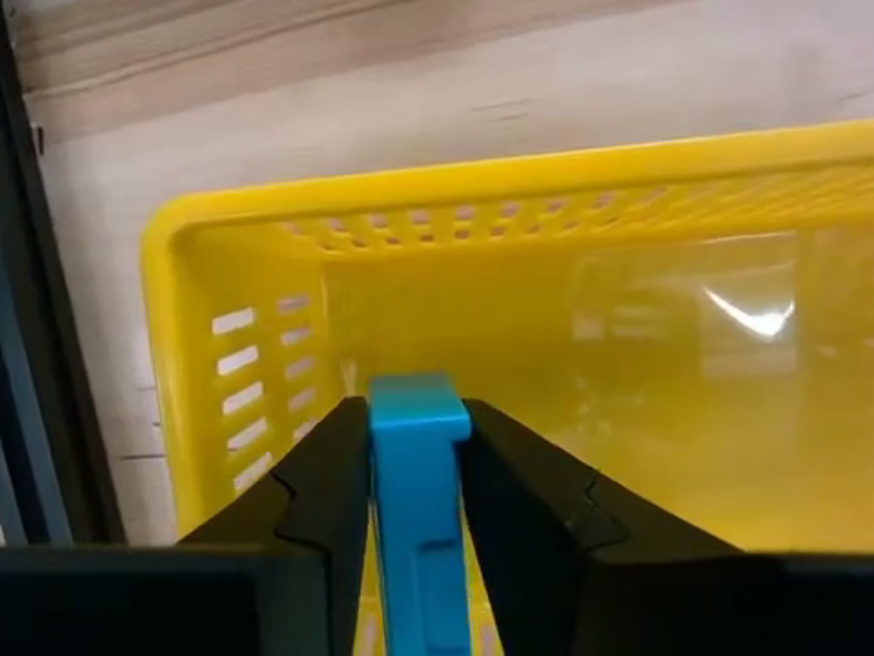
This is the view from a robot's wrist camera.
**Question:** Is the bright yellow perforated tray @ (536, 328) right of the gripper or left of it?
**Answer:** My answer: right.

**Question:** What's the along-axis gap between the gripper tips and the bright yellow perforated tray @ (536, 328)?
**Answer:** I'd say 0.030 m.

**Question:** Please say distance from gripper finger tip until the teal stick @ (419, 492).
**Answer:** 0.018 m.

